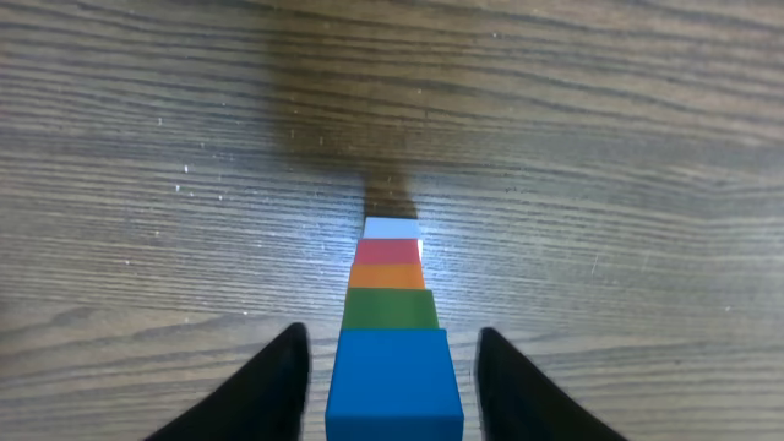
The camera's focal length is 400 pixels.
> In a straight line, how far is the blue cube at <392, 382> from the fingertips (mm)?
23 mm
